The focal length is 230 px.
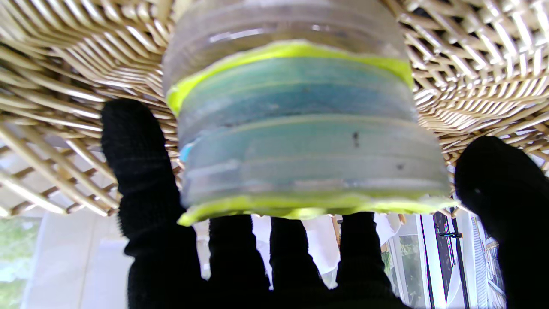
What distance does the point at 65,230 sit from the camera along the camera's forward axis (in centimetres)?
27.2

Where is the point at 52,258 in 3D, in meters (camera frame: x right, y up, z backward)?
(-0.256, -0.120, -0.259)

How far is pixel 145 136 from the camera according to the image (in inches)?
2.87

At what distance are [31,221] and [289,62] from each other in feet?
1.176

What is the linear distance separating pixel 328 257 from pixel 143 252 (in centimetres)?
51.8

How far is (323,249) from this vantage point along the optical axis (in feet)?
1.679

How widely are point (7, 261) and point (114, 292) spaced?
0.360 feet

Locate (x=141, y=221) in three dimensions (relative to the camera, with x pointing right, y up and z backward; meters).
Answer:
(-0.040, -0.020, -0.068)

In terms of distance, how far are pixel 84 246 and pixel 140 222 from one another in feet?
0.984

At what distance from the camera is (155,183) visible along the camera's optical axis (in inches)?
2.88

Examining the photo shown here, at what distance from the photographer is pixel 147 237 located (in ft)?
0.220

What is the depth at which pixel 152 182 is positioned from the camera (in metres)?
0.073

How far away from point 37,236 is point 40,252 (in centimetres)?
1.8

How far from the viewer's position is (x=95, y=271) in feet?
0.908

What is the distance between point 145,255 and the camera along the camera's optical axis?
6.6 cm

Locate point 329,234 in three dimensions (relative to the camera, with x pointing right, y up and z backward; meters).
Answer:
(0.111, -0.181, -0.512)

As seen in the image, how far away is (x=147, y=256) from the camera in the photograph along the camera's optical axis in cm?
6.6
